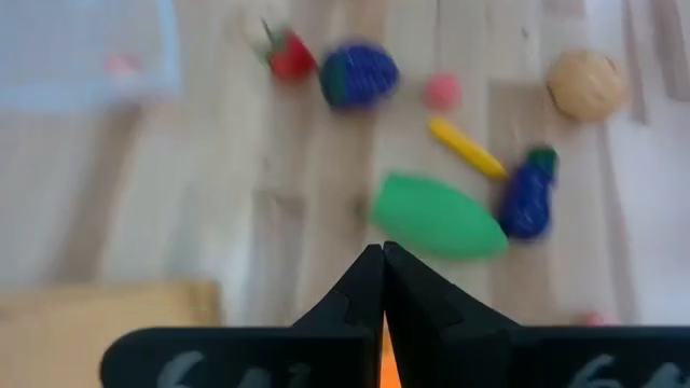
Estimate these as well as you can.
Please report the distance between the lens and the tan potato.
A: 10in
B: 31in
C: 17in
A
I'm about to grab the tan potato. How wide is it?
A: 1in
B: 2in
B
